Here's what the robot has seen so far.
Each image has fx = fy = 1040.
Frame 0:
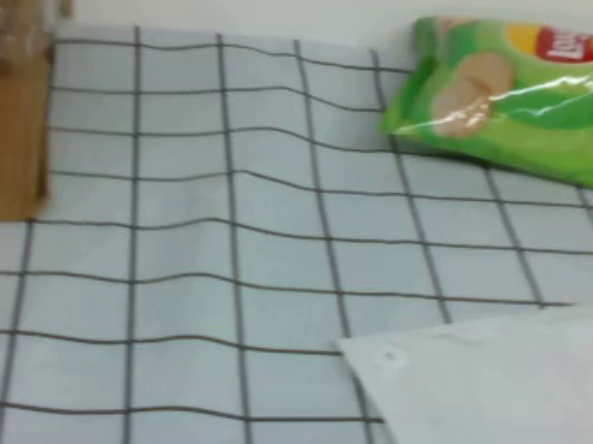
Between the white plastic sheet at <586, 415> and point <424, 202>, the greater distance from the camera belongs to point <424, 202>.
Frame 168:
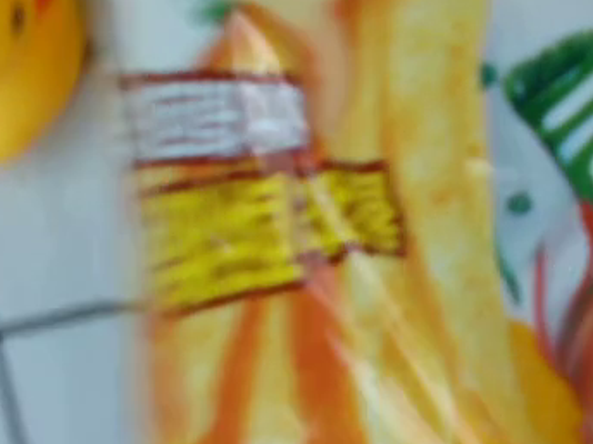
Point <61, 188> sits 230 mm from the camera.
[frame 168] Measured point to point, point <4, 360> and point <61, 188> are 42 mm apart.
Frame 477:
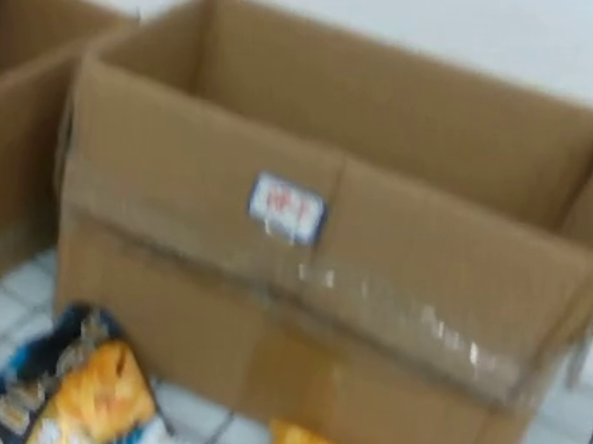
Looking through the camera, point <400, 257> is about 504 mm away.
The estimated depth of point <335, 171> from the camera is 498 mm.
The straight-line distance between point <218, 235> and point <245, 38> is 187 mm.
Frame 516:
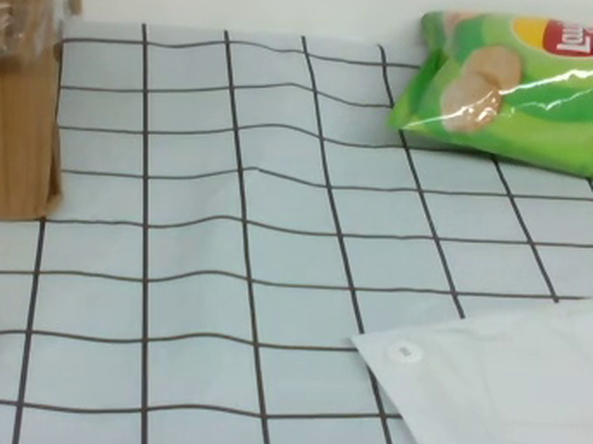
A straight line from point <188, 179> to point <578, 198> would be 211 mm long.
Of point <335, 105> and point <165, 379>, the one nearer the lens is point <165, 379>.
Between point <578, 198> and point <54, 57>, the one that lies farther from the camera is point <578, 198>.
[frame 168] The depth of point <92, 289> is 232 mm.
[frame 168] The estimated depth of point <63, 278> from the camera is 232 mm.
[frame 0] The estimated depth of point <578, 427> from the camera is 443 mm.
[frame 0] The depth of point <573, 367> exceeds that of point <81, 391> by 67 mm.
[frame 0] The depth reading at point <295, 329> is 460 mm.
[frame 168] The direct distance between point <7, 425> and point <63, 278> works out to 38 mm.
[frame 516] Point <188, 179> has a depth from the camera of 536 mm.
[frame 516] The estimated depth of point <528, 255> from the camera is 533 mm.
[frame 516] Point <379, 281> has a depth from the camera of 497 mm.
